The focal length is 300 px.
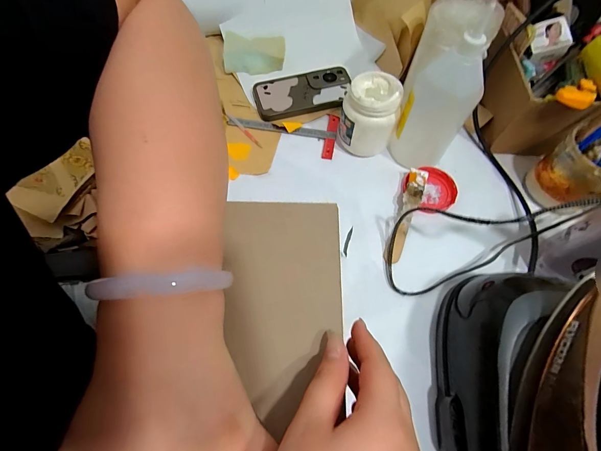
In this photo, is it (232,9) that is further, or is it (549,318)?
(232,9)

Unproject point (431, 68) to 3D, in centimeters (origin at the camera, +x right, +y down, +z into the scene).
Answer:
(14.9, -17.8, 34.3)

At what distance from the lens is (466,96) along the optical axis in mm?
345

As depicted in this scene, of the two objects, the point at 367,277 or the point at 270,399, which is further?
the point at 367,277

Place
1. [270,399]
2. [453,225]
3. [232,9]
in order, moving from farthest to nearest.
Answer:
[232,9], [453,225], [270,399]

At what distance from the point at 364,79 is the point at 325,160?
0.12 meters

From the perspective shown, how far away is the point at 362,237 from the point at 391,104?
169mm

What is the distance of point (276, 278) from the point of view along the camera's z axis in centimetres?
24.8

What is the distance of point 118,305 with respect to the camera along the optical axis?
0.17 m

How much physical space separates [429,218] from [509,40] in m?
0.26

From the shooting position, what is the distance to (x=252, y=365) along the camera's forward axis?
215 millimetres

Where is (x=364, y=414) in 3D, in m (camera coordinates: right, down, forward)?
(0.034, 0.100, 0.159)

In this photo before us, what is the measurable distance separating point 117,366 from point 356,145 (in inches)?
14.82

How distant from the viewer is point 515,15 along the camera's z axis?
1.374ft

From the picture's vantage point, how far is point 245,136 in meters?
0.47

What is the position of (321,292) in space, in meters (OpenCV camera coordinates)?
(0.017, 0.055, 0.245)

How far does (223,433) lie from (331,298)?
0.12 metres

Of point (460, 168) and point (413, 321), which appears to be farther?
point (460, 168)

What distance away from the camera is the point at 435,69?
0.34 meters

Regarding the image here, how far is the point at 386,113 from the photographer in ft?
1.25

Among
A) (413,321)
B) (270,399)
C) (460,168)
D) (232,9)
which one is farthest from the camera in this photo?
(232,9)

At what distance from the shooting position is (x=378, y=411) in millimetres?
158

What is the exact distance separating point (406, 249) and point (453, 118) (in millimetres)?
171
